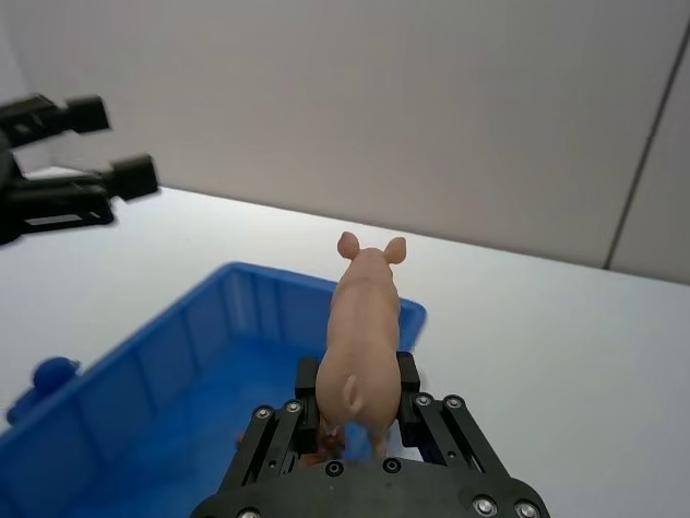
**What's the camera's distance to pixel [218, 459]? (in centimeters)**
28.5 centimeters.

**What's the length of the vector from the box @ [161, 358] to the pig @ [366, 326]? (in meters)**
My estimate is 0.214 meters.

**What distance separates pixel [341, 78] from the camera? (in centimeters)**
Somewhere near 52.8 centimeters.

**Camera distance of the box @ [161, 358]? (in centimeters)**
30.7 centimeters, roughly.

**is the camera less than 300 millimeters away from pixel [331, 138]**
no

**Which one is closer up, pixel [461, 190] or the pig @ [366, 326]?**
The pig @ [366, 326], it seems.

